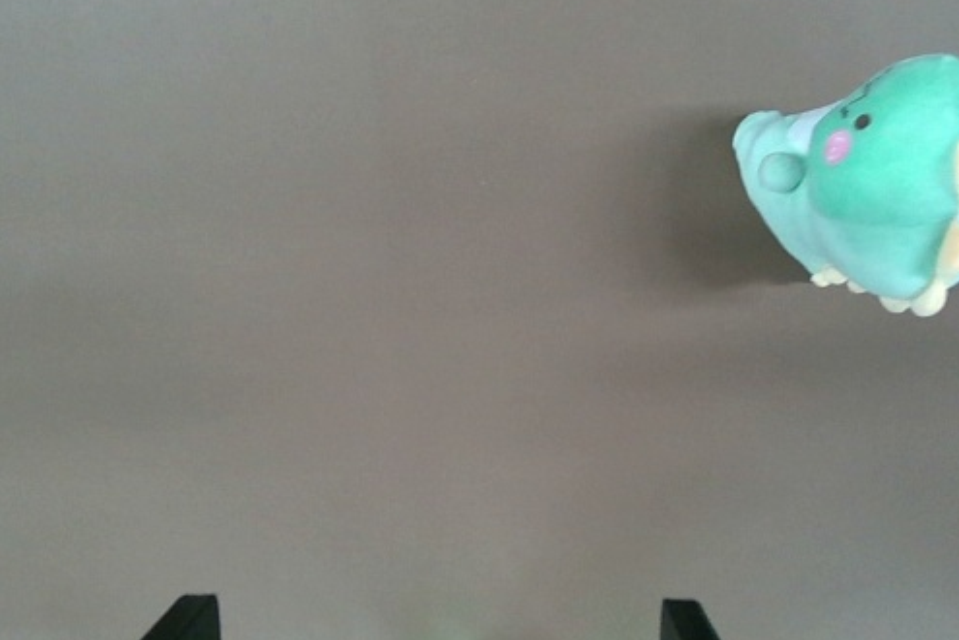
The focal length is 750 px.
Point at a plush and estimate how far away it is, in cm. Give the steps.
Position in the image: (894, 187)
Edges: (860, 86), (939, 309)
Span in pixels = √((939 − 860)² + (309 − 86)²) = 237 px
Real span ≈ 12.4 cm
Depth = focal length × real span ÷ span in pixels = 750 × 12.4 ÷ 237 = 39.2 cm
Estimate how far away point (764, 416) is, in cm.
60.6
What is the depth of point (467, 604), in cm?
68.0
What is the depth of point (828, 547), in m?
0.651
